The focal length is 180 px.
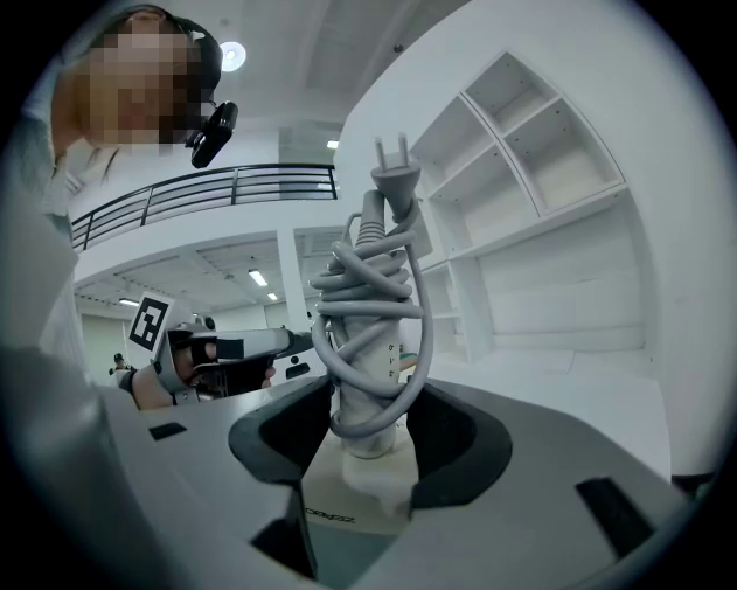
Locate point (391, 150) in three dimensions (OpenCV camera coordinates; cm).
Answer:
(18.1, -115.4, 116.0)

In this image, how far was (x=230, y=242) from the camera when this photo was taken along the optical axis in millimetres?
1795

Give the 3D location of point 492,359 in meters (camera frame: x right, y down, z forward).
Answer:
(0.562, 0.293, 0.673)

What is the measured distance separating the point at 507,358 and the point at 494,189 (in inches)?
30.22

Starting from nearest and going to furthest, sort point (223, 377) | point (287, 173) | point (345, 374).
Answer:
point (345, 374), point (223, 377), point (287, 173)

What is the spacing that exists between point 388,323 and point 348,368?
0.093ft

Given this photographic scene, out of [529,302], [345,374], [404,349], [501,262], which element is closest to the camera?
[345,374]

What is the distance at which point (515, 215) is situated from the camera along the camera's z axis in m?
0.588

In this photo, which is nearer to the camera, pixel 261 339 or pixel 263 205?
pixel 261 339

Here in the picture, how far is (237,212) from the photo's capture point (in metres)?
1.687

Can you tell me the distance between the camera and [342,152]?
1.943 m

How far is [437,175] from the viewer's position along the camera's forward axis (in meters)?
0.815

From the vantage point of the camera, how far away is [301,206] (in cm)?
201.5

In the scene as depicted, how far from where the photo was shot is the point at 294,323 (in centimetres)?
183.5

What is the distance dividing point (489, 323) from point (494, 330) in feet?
0.167

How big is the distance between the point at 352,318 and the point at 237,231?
2290 millimetres

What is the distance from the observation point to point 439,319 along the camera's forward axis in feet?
3.180

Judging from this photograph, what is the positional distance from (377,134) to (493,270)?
1505 millimetres

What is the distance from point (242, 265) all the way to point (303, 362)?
250.0 cm

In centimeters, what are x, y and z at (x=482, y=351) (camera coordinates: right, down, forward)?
(55.1, 27.1, 73.6)

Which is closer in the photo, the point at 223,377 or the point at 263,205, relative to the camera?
the point at 223,377

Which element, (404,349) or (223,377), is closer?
(223,377)

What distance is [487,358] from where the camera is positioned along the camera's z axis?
70.2 centimetres
